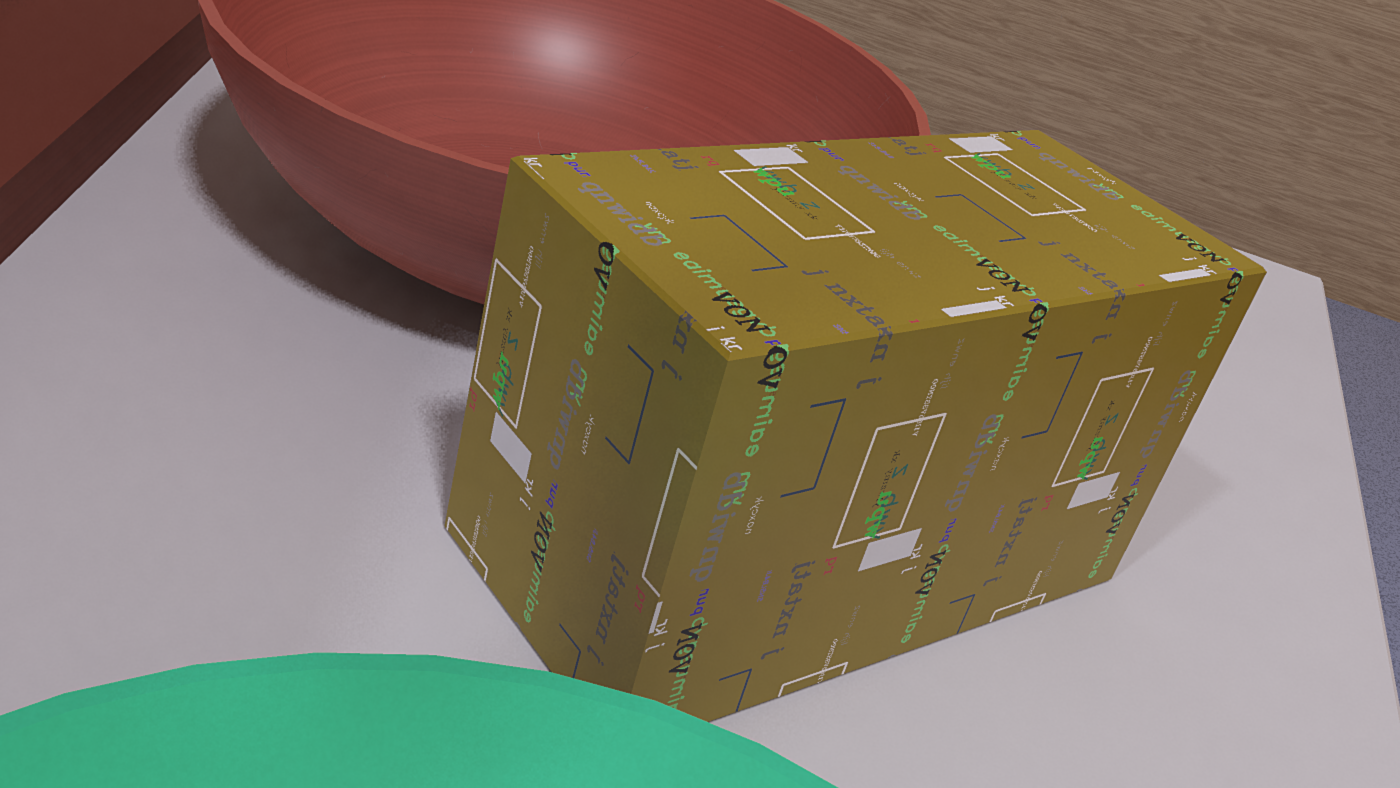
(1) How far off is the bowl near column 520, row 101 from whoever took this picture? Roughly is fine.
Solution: 411 mm
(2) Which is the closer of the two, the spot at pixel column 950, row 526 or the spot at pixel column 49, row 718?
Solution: the spot at pixel column 49, row 718
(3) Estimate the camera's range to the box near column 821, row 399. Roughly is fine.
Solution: 203 mm
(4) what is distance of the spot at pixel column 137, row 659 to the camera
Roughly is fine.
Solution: 219 mm
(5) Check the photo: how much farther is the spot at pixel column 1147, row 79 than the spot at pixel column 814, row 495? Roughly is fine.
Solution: 2315 mm
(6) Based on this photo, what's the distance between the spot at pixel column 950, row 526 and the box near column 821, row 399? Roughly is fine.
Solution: 55 mm
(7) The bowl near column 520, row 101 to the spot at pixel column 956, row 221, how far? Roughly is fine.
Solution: 201 mm
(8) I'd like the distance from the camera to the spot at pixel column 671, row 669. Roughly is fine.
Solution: 221 mm
